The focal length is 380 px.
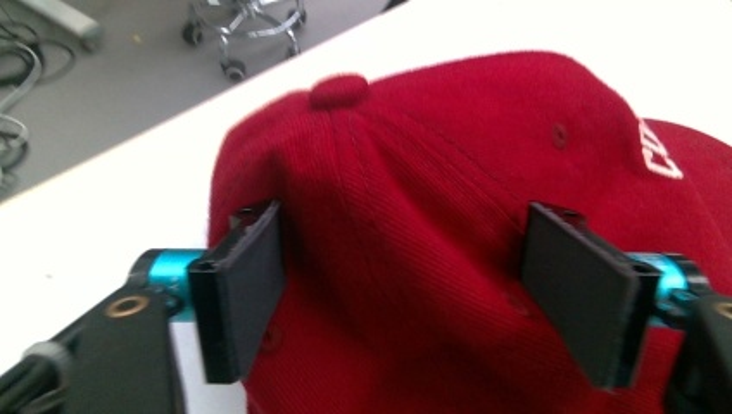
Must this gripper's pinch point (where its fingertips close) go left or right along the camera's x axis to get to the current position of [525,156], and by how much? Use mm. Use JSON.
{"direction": "right", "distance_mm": 35}

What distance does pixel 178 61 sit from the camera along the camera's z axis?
1.13 meters

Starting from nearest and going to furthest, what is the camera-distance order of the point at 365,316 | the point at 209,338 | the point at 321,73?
the point at 209,338, the point at 365,316, the point at 321,73

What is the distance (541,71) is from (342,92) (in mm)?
65

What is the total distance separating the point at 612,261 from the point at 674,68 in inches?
15.01

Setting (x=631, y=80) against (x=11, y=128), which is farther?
(x=11, y=128)

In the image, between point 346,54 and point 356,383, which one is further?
point 346,54

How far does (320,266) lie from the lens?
9.1 centimetres

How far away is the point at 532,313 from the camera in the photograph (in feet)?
0.29

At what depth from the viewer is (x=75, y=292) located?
0.18 meters

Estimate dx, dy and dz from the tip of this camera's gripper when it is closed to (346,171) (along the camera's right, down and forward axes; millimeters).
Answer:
(-15, -17, -15)

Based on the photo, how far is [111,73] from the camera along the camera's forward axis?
1.07 meters

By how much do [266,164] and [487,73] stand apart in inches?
2.88

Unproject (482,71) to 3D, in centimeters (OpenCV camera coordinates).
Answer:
(3.6, -4.2, 11.6)

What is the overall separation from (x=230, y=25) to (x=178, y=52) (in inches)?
7.56

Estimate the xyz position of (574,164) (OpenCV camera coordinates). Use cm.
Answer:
(6.0, -1.2, 10.8)

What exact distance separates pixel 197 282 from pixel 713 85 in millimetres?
444

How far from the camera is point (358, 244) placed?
3.97 inches

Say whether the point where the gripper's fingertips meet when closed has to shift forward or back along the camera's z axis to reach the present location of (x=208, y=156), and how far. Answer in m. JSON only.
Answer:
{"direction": "forward", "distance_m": 0.129}

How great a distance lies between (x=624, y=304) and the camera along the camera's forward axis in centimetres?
6.3

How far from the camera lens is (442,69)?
0.383ft

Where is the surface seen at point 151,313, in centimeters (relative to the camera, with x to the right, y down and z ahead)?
(-3.6, 1.8, 6.3)

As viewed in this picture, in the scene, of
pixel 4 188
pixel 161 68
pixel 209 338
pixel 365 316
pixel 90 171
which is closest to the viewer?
pixel 209 338

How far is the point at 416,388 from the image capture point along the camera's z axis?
0.10 metres

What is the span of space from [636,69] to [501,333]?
0.35 metres

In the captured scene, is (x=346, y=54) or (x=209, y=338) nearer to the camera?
(x=209, y=338)

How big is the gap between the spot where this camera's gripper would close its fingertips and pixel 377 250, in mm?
16
